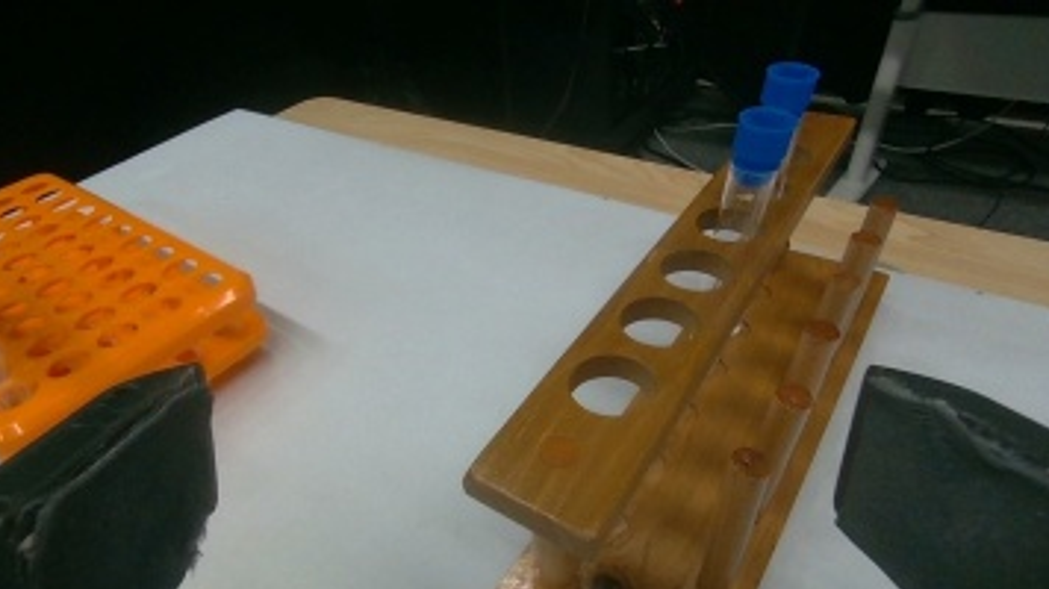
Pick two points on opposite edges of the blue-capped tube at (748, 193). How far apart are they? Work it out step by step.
True size ≈ 4.1 cm
Opposite edges: (737, 239), (769, 111)
Size in the image = √((769 − 737)² + (239 − 111)²) = 132 px
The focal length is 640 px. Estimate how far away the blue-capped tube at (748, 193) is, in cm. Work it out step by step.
Distance from the camera = focal length × true size / size in the image = 640 × 4.1 / 132 = 19.9 cm
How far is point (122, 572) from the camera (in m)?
0.068
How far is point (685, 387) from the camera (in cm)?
16.7
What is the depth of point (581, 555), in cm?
14.2
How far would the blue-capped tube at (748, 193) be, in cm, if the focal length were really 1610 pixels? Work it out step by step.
Distance from the camera = focal length × true size / size in the image = 1610 × 4.1 / 132 = 50.0 cm
